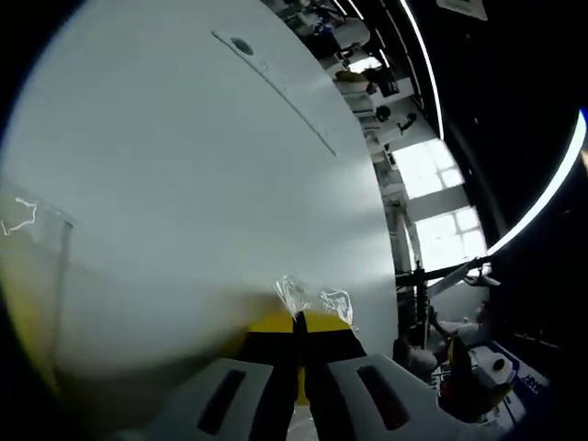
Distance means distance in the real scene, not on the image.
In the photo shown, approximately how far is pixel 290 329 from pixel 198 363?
5.5 cm

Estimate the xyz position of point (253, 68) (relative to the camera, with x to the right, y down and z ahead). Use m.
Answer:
(-0.057, -0.193, 0.186)

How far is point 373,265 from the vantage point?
0.374m

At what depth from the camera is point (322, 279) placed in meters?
0.194

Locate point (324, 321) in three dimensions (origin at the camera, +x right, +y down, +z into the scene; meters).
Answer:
(0.013, 0.049, 0.086)

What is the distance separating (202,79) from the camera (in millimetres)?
117

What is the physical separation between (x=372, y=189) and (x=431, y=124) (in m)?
6.209

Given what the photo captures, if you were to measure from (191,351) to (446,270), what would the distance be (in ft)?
3.036

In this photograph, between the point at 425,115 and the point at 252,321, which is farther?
the point at 425,115

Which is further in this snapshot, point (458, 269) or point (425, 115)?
point (425, 115)

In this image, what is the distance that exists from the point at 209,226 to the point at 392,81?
3783 mm

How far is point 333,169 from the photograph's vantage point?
1.002ft

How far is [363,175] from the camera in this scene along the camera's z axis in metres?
0.516

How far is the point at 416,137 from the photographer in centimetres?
466.0

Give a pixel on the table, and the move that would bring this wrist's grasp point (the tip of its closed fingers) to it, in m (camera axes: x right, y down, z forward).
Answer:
[184,165], offset (-0.064, -0.083, -0.027)

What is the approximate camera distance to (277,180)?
0.172 metres

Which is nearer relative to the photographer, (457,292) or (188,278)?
(188,278)

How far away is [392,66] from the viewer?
4596mm
